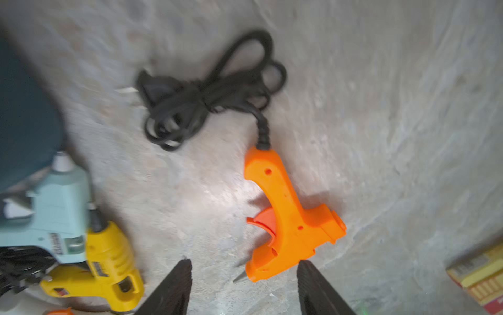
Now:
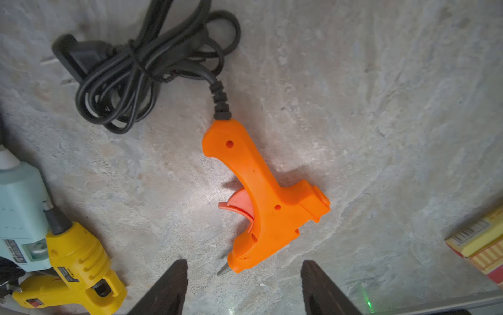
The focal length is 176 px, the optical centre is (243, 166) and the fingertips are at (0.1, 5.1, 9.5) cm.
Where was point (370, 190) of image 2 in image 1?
[381, 219]
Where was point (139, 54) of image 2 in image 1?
[203, 93]
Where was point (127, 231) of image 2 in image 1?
[155, 234]
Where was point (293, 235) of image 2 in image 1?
[310, 253]
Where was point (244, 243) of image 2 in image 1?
[264, 256]
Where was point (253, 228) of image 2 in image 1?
[274, 243]
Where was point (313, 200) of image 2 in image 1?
[332, 224]
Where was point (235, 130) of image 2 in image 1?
[273, 160]
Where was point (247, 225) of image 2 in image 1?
[267, 240]
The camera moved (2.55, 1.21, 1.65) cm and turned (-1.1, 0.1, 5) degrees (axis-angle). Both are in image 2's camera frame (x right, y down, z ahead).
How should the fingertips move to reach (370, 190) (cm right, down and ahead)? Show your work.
Same point in image 1: (381, 219)
Lens distortion: small
With the camera's turn undone = (381, 219) rotated by (1.1, -0.1, -5) degrees = (384, 203)
Parallax in x = 384 - 370 = 14 px
Pixels from centre = 384 - 243 = 141 px
Depth = (focal length * move right - pixels from centre * move ahead) / parallax = (176 * 2.55 - 141 * 1.65) / 14 = (448.8 - 232.65) / 14 = 216.15 / 14 = 15.4 cm
Right of the camera = (x - centre x) * depth / focal length = (370 - 243) * 15.4 / 176 = 11.1 cm
Down from the camera = (y - centre y) * depth / focal length = (190 - 166) * 15.4 / 176 = 2.1 cm
From the fingertips = (right, down, depth) - fingertips = (11.1, 2.1, 15.4) - (0.1, 5.1, 9.5) = (11.0, -3.0, 5.9) cm
Would the fingertips close on that exact spot? no
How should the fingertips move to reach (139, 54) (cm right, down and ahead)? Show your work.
Same point in image 1: (203, 93)
Lens distortion: small
With the camera's turn undone = (203, 93) rotated by (1.1, -0.1, -5) degrees = (196, 93)
Parallax in x = 196 - 139 = 57 px
Pixels from centre = 196 - 243 = -47 px
Depth = (focal length * move right - pixels from centre * move ahead) / parallax = (176 * 2.55 - (-47) * 1.65) / 57 = (448.8 - (-77.55)) / 57 = 526.35 / 57 = 9.2 cm
Right of the camera ~ -5.4 cm
Down from the camera ~ -5.5 cm
From the fingertips = (right, down, depth) - fingertips = (-5.4, -5.5, 9.2) - (0.1, 5.1, 9.5) = (-5.5, -10.6, -0.3) cm
Would the fingertips close on that exact spot? no
